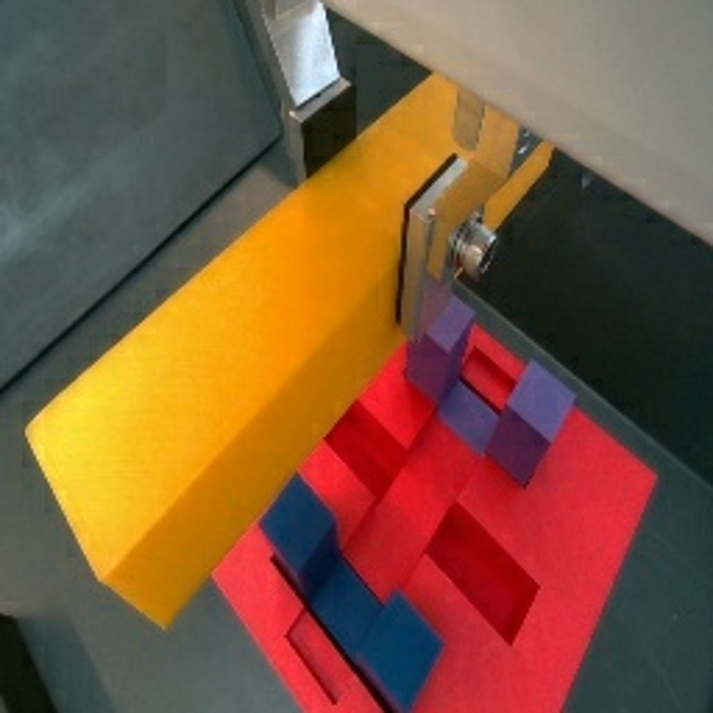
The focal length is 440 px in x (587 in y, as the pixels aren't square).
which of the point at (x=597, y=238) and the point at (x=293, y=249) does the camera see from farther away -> The point at (x=597, y=238) is more distant.
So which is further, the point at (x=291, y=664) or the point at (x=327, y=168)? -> That's the point at (x=291, y=664).
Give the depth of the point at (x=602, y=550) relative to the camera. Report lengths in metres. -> It's about 0.269 m away.
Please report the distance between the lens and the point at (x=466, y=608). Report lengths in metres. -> I'd say 0.259 m.
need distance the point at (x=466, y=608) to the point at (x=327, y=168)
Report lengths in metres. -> Roughly 0.215 m.
